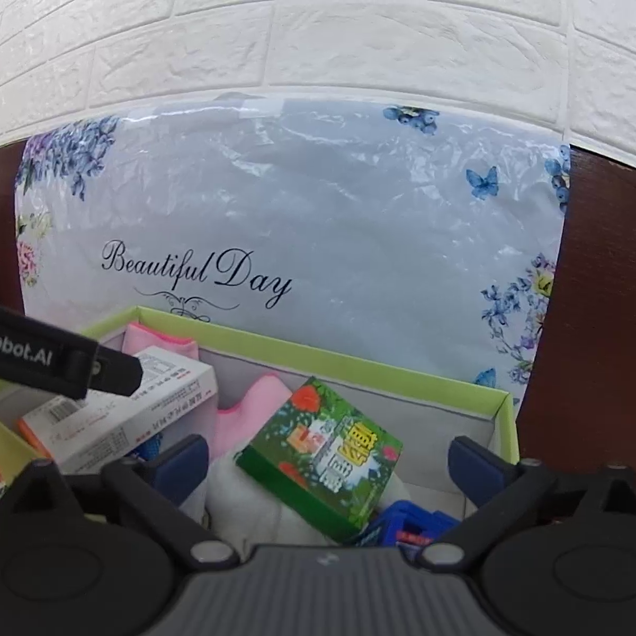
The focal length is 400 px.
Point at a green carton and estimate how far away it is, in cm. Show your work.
Location: (325, 455)
Opposite edges: (271, 417), (379, 501)
Apparent size = √((379 - 271)² + (501 - 417)²) = 137 px
Actual size ≈ 6.1 cm
Depth = focal length · actual size / apparent size = 400 · 6.1 / 137 = 17.8 cm
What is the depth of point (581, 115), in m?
0.18
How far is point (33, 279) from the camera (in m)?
0.33
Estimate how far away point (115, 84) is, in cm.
26.0
